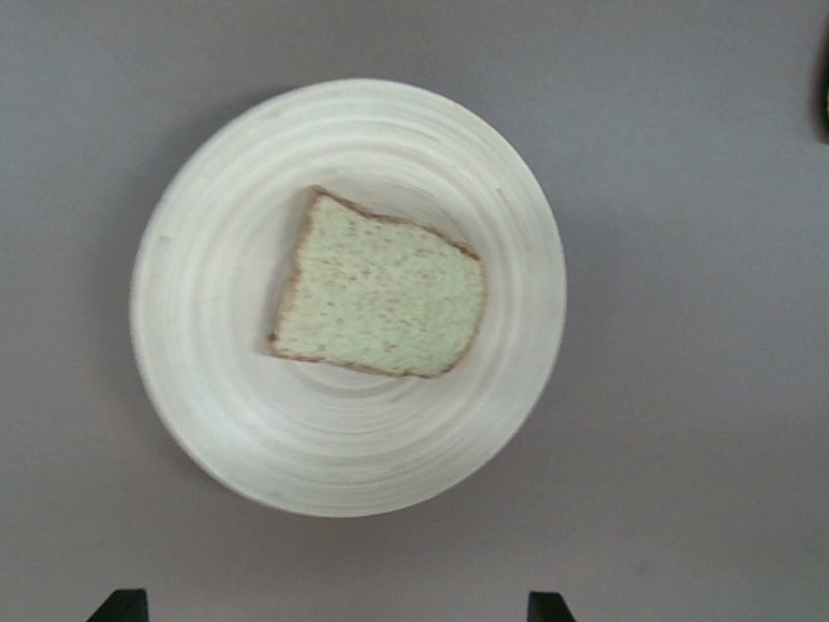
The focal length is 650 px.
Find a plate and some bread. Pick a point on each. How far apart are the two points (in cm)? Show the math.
Plate: at (312, 438), depth ~ 48.5 cm
Bread: at (382, 297), depth ~ 45.0 cm
Offset across the image ~ 11.4 cm
Depth offset = 48.5 - 45.0 = 3.5 cm
Total distance = sqrt(offset across the image**2 + depth offset**2) = sqrt(11.4**2 + 3.5**2) = 11.9 cm
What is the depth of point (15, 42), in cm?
37.1
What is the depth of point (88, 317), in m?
0.433
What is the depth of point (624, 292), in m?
0.537
